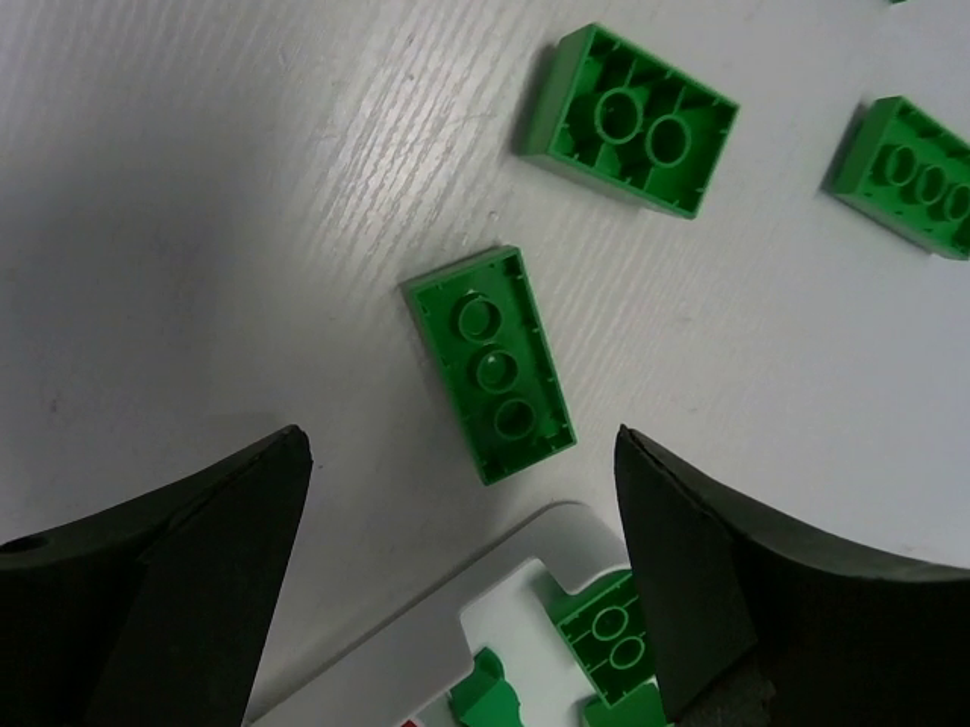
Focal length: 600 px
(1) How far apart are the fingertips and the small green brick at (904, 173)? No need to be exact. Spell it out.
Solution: seventeen centimetres
